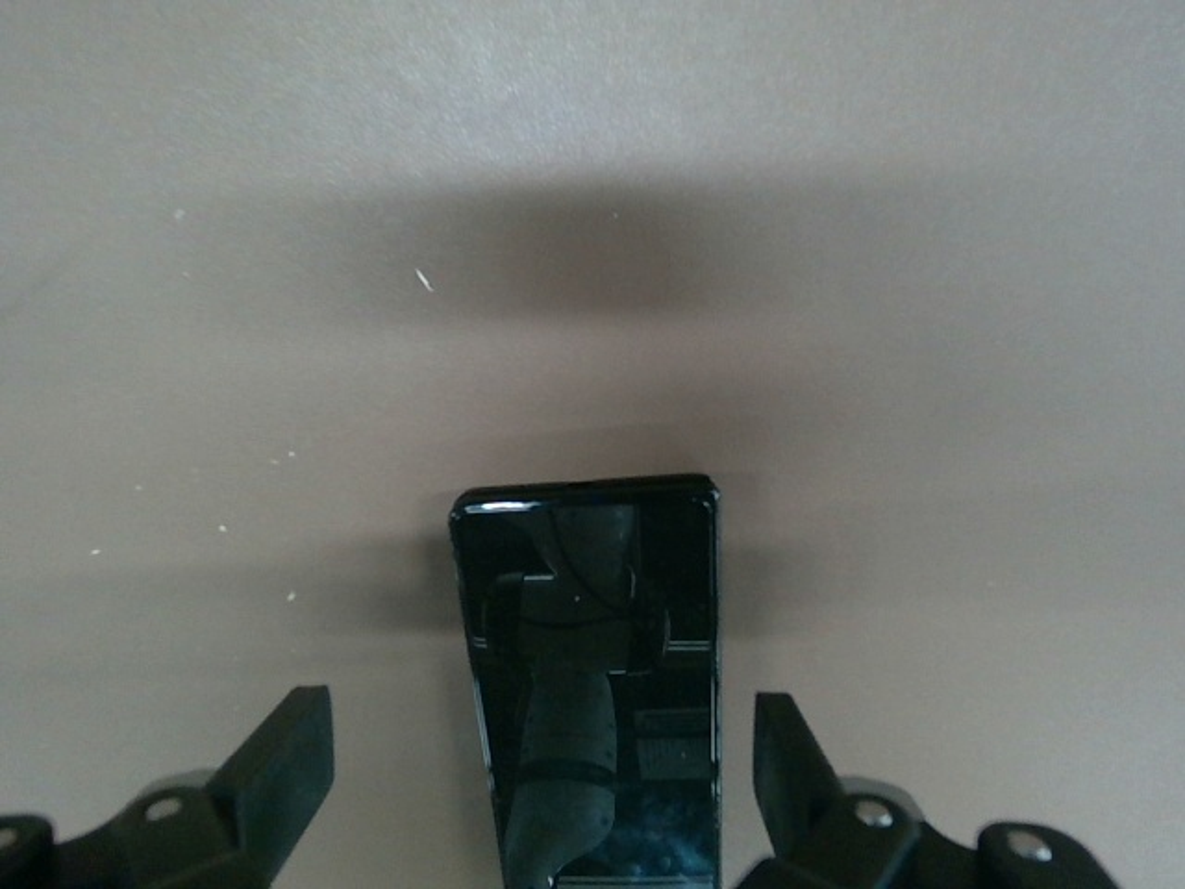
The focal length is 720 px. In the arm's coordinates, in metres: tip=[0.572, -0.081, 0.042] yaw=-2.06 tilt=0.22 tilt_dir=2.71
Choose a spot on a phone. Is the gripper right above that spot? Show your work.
Phone: pixel (593, 688)
Spot straight below the gripper: (554, 617)
Offset right in the image ≈ 0.010 m
Offset up in the image ≈ -0.023 m
Image right, in the arm's axes = (cos(yaw), sin(yaw)) = (cos(-2.06), sin(-2.06)) = (-0.470, -0.883)
Image up, in the arm's axes = (-sin(yaw), cos(yaw)) = (0.883, -0.470)
Move = offset right × image right + offset up × image up = 0.010 × (-0.470, -0.883) + (-0.023) × (0.883, -0.470) = (-0.025, 0.002) m
Target = tip + move = (0.572, -0.081) + (-0.025, 0.002) = (0.547, -0.079) m
Distance to move = √((-0.025)² + 0.002²) = 0.025 m
Lined up (within 0.02 m)? 0.025 ≥ 0.02, so no
